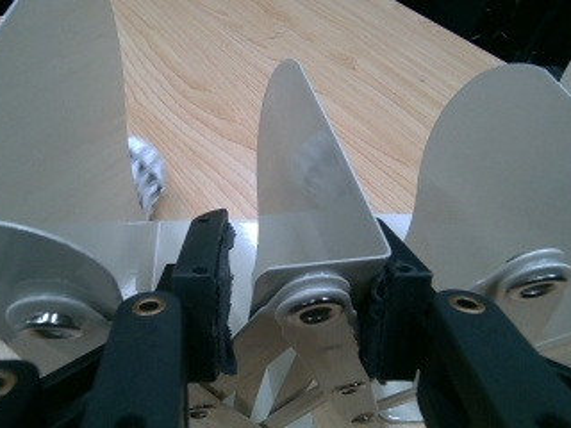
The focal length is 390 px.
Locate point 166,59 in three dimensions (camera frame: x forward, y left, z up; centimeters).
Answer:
(38.0, 12.0, 15.5)

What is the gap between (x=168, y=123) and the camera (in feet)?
1.05

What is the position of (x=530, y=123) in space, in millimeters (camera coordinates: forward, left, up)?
(117, -70, 26)

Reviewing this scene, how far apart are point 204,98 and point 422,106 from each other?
0.690 ft

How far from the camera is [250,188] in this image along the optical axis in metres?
0.29

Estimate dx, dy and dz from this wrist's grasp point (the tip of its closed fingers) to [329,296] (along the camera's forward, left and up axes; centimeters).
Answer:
(-4.3, -0.9, -0.8)

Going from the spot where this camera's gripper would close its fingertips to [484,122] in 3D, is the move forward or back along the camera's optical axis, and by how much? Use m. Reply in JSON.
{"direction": "forward", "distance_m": 0.028}

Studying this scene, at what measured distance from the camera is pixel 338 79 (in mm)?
401

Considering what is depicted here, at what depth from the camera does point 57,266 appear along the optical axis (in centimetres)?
6.3

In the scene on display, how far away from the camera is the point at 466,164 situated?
15.5cm

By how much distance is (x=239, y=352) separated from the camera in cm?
8.2

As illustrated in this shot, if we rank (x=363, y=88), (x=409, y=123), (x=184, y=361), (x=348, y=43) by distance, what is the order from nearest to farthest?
(x=184, y=361) < (x=409, y=123) < (x=363, y=88) < (x=348, y=43)

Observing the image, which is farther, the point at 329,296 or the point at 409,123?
the point at 409,123

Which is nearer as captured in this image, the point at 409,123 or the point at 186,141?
the point at 186,141

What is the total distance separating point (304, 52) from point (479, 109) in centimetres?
31.9

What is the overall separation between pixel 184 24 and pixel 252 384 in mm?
441

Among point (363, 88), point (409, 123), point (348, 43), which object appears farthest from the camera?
point (348, 43)

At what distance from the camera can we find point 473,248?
152 millimetres

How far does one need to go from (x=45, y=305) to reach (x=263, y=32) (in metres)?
0.44

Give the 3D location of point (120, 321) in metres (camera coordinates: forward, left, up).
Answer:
(0.061, 0.027, -0.018)

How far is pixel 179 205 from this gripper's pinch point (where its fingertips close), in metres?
0.17

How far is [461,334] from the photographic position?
2.47 inches

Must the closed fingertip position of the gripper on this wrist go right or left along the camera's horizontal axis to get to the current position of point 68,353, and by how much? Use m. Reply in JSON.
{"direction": "left", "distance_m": 0.043}

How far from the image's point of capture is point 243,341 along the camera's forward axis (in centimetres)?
8.0

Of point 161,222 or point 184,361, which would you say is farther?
point 161,222

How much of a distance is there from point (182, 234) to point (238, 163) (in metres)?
0.08
